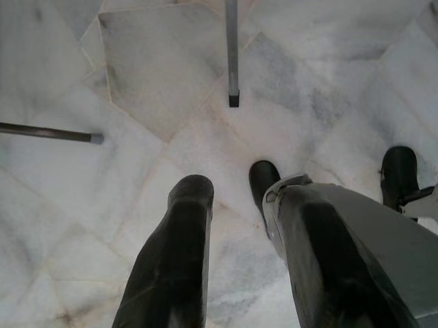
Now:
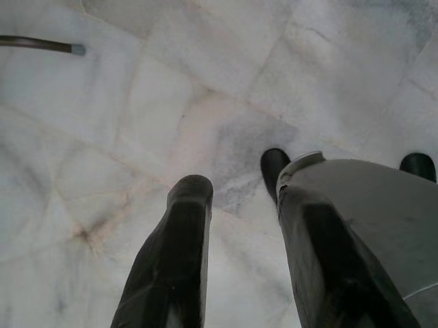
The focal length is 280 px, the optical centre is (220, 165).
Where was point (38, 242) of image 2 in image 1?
[14, 317]
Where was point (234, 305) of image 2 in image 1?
out of view
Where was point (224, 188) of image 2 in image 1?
[217, 300]
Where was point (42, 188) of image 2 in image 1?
[31, 263]
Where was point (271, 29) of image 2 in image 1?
[291, 161]
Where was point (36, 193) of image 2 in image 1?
[23, 266]
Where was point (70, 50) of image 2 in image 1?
[89, 140]
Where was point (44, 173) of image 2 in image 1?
[37, 248]
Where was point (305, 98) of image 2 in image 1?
hidden
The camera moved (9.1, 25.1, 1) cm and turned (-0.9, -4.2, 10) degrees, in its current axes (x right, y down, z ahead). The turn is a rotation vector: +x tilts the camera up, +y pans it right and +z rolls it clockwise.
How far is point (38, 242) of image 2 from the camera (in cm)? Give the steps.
Same point in image 1: (14, 317)
Lens distortion: small
Corrected for the turn = (14, 317) rotated by (0.9, 4.2, -10) degrees = (73, 335)
Shift in y = 335 − 242 = 93 px
Pixels from centre = 335 − 165 = 170 px
Depth = (focal length × move down − pixels from centre × move ahead) / shift = (280 × 25.1 − 170 × 1) / 93 = (7028 − 170) / 93 = 6858 / 93 = 73.7 cm
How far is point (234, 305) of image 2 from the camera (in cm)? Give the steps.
Same point in image 1: out of view, so can't triangulate
Depth ≈ 68.6 cm
